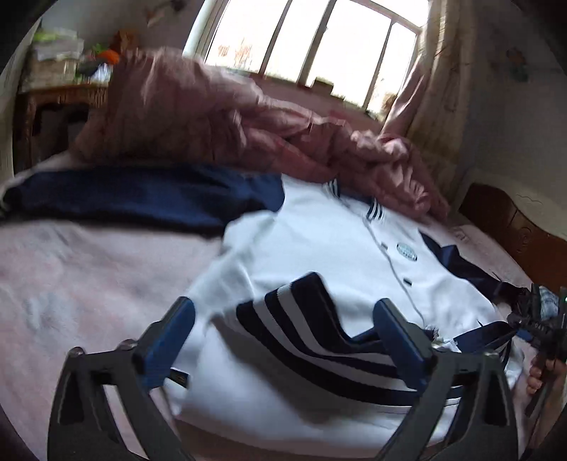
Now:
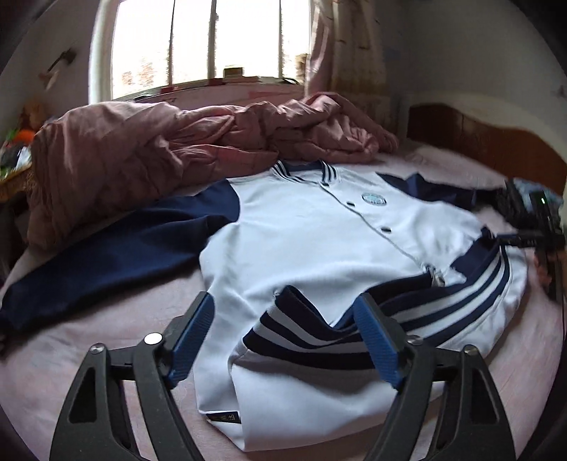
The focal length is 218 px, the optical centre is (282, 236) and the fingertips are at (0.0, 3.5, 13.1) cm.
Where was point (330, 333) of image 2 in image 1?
[338, 343]
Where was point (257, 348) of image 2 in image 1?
[245, 322]
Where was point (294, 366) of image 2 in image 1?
[272, 361]
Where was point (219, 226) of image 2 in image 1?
[257, 210]
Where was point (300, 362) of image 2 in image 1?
[279, 360]
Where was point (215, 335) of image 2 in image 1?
[207, 300]
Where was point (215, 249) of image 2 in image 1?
[244, 227]
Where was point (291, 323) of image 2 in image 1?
[297, 315]
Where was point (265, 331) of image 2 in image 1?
[264, 310]
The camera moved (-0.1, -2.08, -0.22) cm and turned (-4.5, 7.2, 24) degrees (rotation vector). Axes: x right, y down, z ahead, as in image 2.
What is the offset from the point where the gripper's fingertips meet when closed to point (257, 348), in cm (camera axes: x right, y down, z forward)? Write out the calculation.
Match in image 1: (245, 322)
Lens distortion: too large to triangulate
Depth ≈ 14.9 cm
Right of the camera ≈ -1.9 cm
Down from the camera ≈ 8.5 cm
From the fingertips = (right, down, depth) - fingertips = (-1.9, 8.5, 14.9) - (0.0, 3.5, 13.1) = (-1.9, 5.0, 1.8) cm
Would the fingertips close on that exact spot? no
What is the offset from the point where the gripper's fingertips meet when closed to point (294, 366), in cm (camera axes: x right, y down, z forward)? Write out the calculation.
Match in image 1: (272, 361)
Lens distortion: too large to triangulate
Depth ≈ 14.5 cm
Right of the camera ≈ 1.0 cm
Down from the camera ≈ 10.0 cm
From the fingertips = (right, down, depth) - fingertips = (1.0, 10.0, 14.5) - (0.0, 3.5, 13.1) = (1.0, 6.5, 1.4) cm
Would the fingertips close on that exact spot? no
